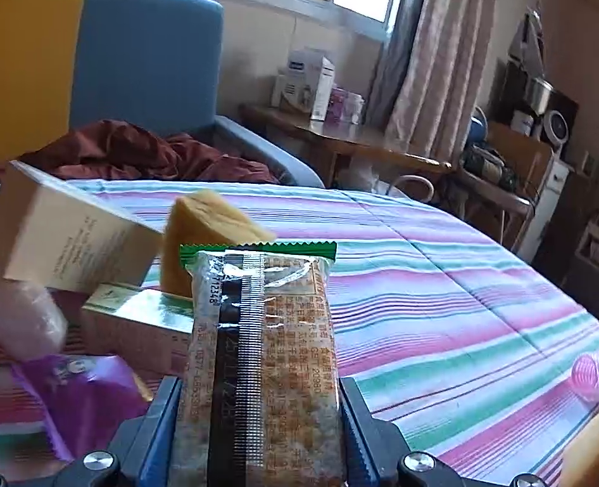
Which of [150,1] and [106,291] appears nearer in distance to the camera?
[106,291]

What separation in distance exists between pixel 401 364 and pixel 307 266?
0.448 ft

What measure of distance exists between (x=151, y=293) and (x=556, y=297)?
1.662 ft

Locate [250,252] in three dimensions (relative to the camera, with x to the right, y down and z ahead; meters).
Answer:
(-0.017, 0.003, 0.136)

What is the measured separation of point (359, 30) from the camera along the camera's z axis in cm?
143.6

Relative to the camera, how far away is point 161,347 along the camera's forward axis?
0.568 ft

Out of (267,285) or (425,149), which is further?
(425,149)

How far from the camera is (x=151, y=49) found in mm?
824

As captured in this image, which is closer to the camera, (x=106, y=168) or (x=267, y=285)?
(x=267, y=285)

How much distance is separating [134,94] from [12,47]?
1.117 feet

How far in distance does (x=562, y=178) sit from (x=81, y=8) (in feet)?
7.65

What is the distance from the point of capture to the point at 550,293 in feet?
1.49

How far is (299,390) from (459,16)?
170.0cm

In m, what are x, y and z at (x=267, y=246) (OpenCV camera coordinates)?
(-0.012, 0.001, 0.148)

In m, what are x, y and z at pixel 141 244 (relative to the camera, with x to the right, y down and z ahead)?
(-0.092, -0.001, 0.216)

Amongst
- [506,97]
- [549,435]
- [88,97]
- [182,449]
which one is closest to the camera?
[182,449]

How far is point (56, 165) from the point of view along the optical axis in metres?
0.47

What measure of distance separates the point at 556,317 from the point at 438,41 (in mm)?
1369

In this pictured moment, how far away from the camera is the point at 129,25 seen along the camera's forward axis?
2.554 feet

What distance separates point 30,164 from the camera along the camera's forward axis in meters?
0.47

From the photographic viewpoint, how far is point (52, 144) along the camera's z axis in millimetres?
497

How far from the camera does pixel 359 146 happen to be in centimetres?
95.5

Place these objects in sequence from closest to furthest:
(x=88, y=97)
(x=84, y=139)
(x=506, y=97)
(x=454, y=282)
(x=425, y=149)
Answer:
(x=454, y=282) → (x=84, y=139) → (x=88, y=97) → (x=425, y=149) → (x=506, y=97)
